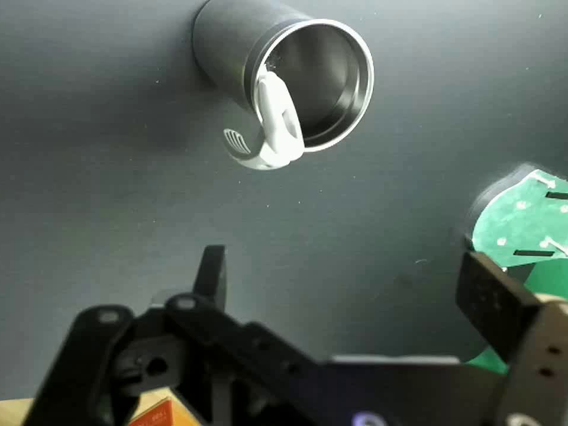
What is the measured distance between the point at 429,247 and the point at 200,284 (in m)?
0.659

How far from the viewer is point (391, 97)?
1.873ft

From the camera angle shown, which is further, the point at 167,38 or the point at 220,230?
the point at 220,230

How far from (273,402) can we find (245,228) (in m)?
0.517

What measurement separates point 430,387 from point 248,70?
0.788 ft

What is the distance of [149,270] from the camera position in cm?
57.4

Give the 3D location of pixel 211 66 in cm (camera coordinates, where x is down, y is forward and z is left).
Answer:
(-13.5, 39.7, 6.7)

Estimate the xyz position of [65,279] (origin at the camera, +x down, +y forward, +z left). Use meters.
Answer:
(0.085, 0.540, 0.279)

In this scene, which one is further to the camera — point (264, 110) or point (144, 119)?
point (144, 119)

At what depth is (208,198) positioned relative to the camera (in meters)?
0.553

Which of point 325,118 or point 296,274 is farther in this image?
point 296,274

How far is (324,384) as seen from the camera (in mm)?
78

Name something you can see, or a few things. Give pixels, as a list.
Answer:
- orange box [166,410]

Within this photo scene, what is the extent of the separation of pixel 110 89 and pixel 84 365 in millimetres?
424

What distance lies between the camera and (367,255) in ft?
2.274

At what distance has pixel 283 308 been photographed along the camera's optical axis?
2.265 ft

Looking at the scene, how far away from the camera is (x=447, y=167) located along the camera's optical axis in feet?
2.158

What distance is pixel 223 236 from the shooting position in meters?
0.588
